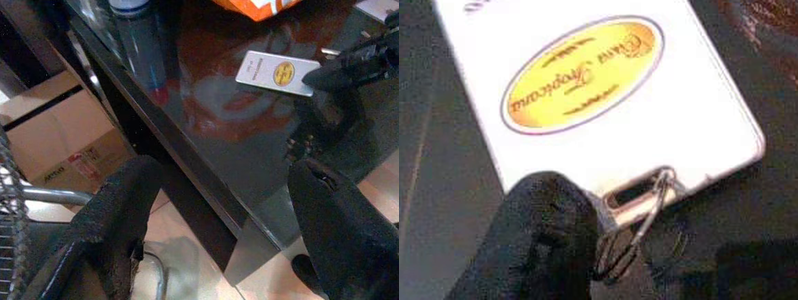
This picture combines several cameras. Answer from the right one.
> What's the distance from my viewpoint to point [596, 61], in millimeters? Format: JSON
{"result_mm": 133}
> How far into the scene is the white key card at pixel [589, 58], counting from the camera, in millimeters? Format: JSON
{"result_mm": 134}
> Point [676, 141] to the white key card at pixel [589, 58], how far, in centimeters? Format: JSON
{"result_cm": 3.1}
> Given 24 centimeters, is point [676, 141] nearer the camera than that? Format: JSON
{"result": true}
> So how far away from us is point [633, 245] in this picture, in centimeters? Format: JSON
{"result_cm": 12.1}
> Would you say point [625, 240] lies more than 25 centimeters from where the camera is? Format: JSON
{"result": false}
